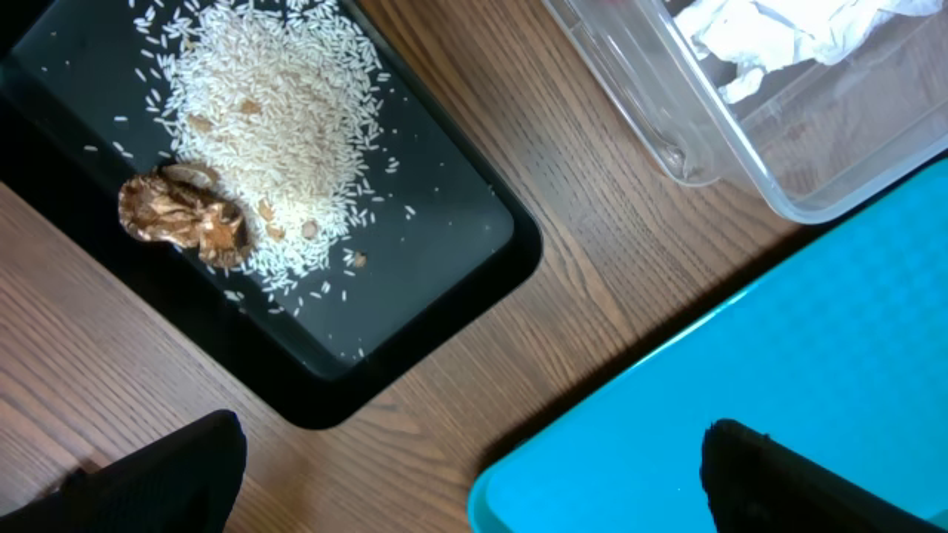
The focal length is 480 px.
How far should the hand move laterally to line up with the large teal tray @ (810, 361)? Report lengths in centimeters.
=> Approximately 23.4 cm to the right.
How far should the hand move laterally to line up with the black tray @ (452, 258)? Report lengths in centimeters.
=> Approximately 1.5 cm to the left.
How far should the hand move laterally to line up with the white napkin @ (762, 34)? Report lengths in centimeters.
=> Approximately 13.6 cm to the right.
Along the approach axis only, how far from the fingertips to the large teal tray @ (810, 361)? Report lengths in centimeters.
=> Roughly 20.1 cm ahead of the tips.
